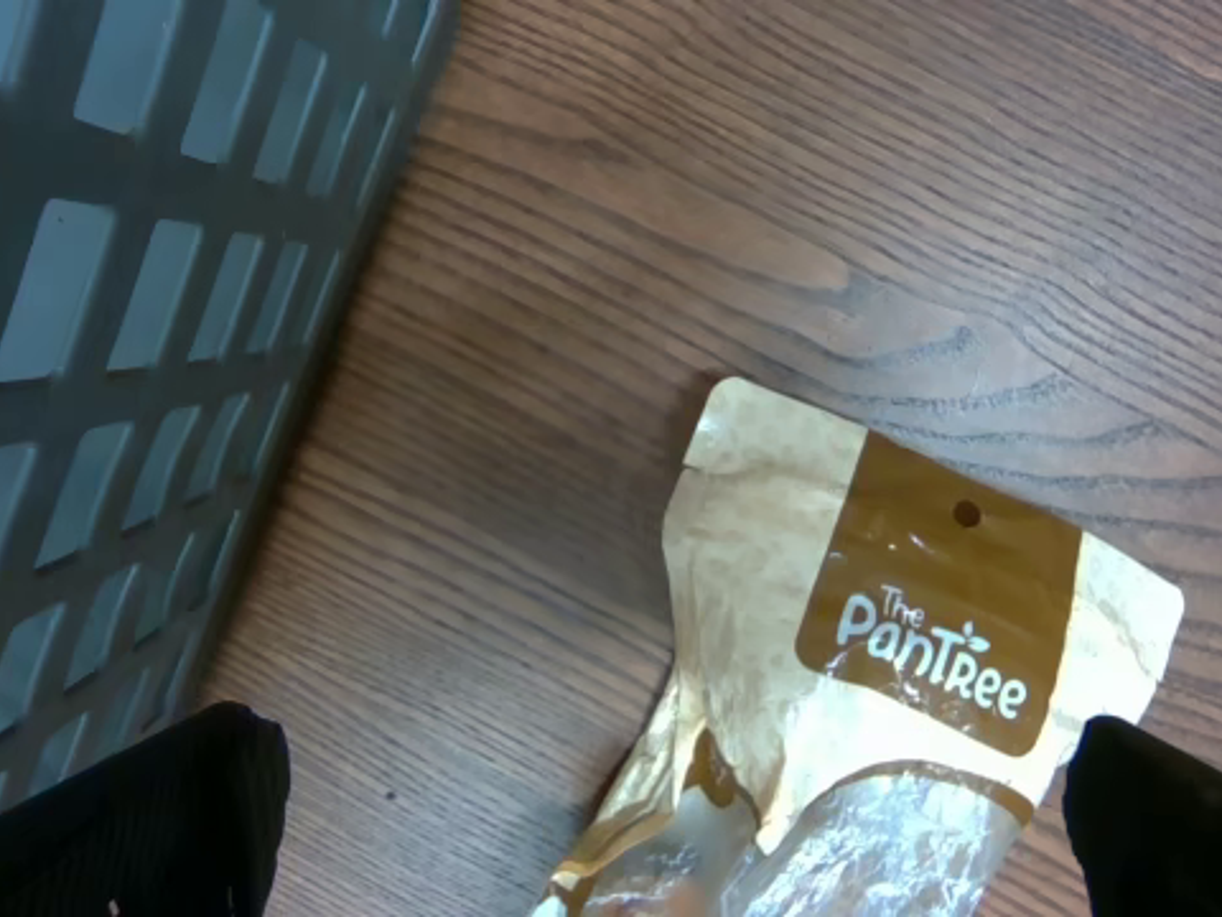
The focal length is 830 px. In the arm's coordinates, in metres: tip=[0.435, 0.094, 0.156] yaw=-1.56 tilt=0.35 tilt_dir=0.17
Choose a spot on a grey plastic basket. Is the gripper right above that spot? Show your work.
Grey plastic basket: at (123, 154)
Where the gripper would land: (689, 533)
Gap right in the image ≈ -0.074 m
Gap up in the image ≈ 0.072 m
Image right, in the arm's axes = (cos(yaw), sin(yaw)) = (cos(-1.56), sin(-1.56)) = (0.011, -1.000)
Image up, in the arm's axes = (-sin(yaw), cos(yaw)) = (1.000, 0.011)
Move = gap right × image right + gap up × image up = -0.074 × (0.011, -1.000) + 0.072 × (1.000, 0.011) = (0.071, 0.075) m
Goal = tip + move = (0.435, 0.094) + (0.071, 0.075) = (0.506, 0.169) m
Length of the move = √(0.071² + 0.075²) = 0.103 m
Lined up (within 0.02 m)? 0.103 ≥ 0.02, so no
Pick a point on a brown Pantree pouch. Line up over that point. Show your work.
Brown Pantree pouch: at (915, 625)
Where the gripper would land: (689, 533)
Gap right in the image ≈ 0.058 m
Gap up in the image ≈ -0.021 m
Image right, in the arm's axes = (cos(yaw), sin(yaw)) = (cos(-1.56), sin(-1.56)) = (0.011, -1.000)
Image up, in the arm's axes = (-sin(yaw), cos(yaw)) = (1.000, 0.011)
Move = gap right × image right + gap up × image up = 0.058 × (0.011, -1.000) + (-0.021) × (1.000, 0.011) = (-0.020, -0.058) m
Goal = tip + move = (0.435, 0.094) + (-0.020, -0.058) = (0.415, 0.036) m
Length of the move = √((-0.020)² + (-0.058)²) = 0.061 m
Lined up to begin with (within 0.02 m)? 0.061 ≥ 0.02, so no
